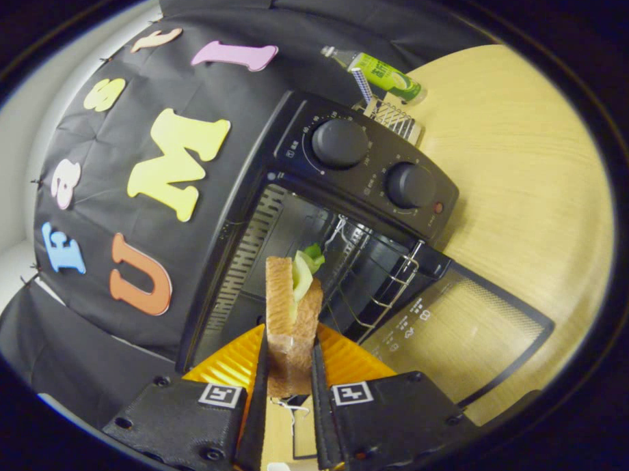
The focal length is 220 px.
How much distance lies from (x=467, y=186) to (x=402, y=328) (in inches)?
7.24

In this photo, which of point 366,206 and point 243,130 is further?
point 243,130

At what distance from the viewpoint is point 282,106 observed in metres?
0.117

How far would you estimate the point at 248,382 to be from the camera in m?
0.068

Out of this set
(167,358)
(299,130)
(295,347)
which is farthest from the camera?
(167,358)

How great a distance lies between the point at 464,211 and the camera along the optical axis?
0.608ft

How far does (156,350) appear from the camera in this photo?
0.617 meters

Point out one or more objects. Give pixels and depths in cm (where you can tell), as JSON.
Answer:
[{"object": "open oven", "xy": [366, 174], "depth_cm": 14.2}, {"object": "table", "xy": [515, 161]}, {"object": "sandwich", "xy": [292, 310], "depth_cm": 11.5}, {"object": "toaster oven", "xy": [325, 215]}]

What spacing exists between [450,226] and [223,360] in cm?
23.2

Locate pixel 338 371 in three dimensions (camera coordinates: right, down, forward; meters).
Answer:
(0.013, 0.069, 0.079)

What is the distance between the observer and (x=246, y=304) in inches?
14.05

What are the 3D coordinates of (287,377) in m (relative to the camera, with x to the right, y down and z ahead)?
(-0.012, 0.089, 0.094)

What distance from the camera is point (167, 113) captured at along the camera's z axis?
49.6 cm

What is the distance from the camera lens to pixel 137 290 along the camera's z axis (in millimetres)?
589

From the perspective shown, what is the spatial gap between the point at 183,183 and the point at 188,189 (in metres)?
0.028

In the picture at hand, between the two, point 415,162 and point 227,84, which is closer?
point 415,162

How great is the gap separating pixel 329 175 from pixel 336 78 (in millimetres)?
669

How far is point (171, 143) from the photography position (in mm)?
527
